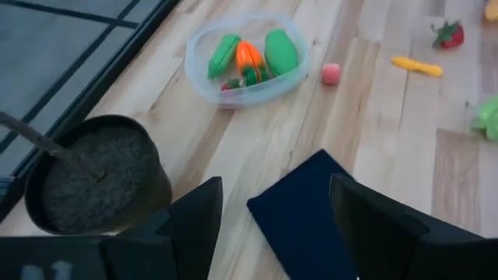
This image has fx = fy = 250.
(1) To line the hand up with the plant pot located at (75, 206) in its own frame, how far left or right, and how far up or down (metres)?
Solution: Left 0.175 metres, then down 0.080 metres.
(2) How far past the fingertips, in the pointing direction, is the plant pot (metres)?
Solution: 0.102 metres.
